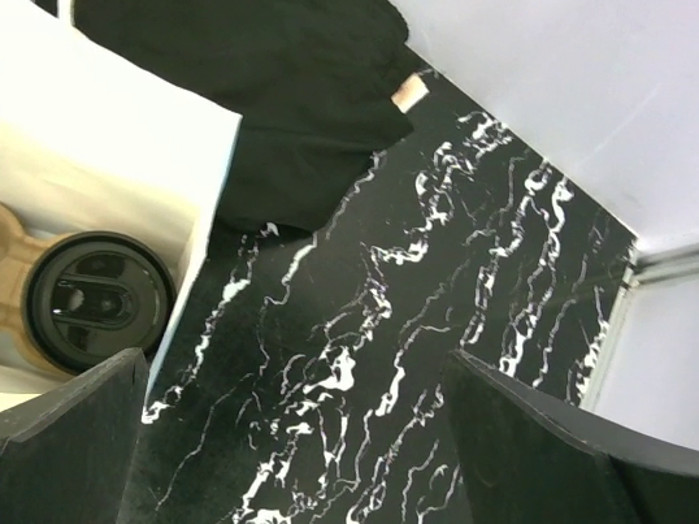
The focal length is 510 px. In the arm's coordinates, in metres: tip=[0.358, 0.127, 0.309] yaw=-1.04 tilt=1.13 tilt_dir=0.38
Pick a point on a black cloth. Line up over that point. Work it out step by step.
Black cloth: at (309, 56)
Spot straight below the gripper: (185, 399)
Offset right in the picture ≈ 0.086 m
Offset up in the picture ≈ 0.295 m
Picture right, in the arm's axes = (cos(yaw), sin(yaw)) = (cos(-1.04), sin(-1.04)) = (0.506, -0.862)
Picture up, in the arm's axes = (-sin(yaw), cos(yaw)) = (0.862, 0.506)
Move = offset right × picture right + offset up × picture up = 0.086 × (0.506, -0.862) + 0.295 × (0.862, 0.506) = (0.298, 0.075) m
Goal = tip + move = (0.358, 0.127) + (0.298, 0.075) = (0.656, 0.202) m
Length of the move = √(0.298² + 0.075²) = 0.307 m
Lined up before the move (within 0.02 m)? 0.307 ≥ 0.02, so no
